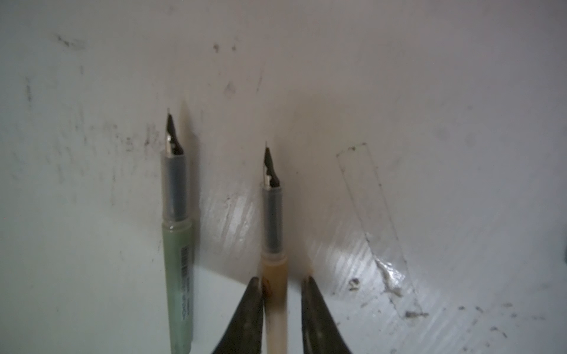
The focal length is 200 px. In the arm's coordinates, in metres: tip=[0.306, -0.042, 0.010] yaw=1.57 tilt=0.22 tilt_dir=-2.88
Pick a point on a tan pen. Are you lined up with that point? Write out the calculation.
Tan pen: at (274, 258)
Where the gripper would land: (282, 288)
Gap right in the picture ≈ -0.003 m
Gap up in the picture ≈ 0.018 m
Picture right, in the arm's axes = (cos(yaw), sin(yaw)) = (cos(1.57), sin(1.57)) = (0.001, 1.000)
Picture up, in the arm's axes = (-sin(yaw), cos(yaw)) = (-1.000, 0.001)
Move = gap right × picture right + gap up × picture up = -0.003 × (0.001, 1.000) + 0.018 × (-1.000, 0.001) = (-0.018, -0.003) m
Target = tip + move = (0.306, -0.042) + (-0.018, -0.003) = (0.288, -0.045) m
Distance to move = √((-0.018)² + (-0.003)²) = 0.018 m
Lined up (within 0.02 m)? 0.018 < 0.02, so yes
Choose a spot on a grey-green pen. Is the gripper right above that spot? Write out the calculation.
Grey-green pen: at (176, 225)
Where the gripper would land: (282, 288)
Gap right in the picture ≈ -0.046 m
Gap up in the picture ≈ 0.032 m
Picture right, in the arm's axes = (cos(yaw), sin(yaw)) = (cos(1.57), sin(1.57)) = (0.001, 1.000)
Picture up, in the arm's axes = (-sin(yaw), cos(yaw)) = (-1.000, 0.001)
Move = gap right × picture right + gap up × picture up = -0.046 × (0.001, 1.000) + 0.032 × (-1.000, 0.001) = (-0.032, -0.046) m
Target = tip + move = (0.306, -0.042) + (-0.032, -0.046) = (0.274, -0.088) m
Distance to move = √((-0.032)² + (-0.046)²) = 0.056 m
Lined up (within 0.02 m)? 0.056 ≥ 0.02, so no
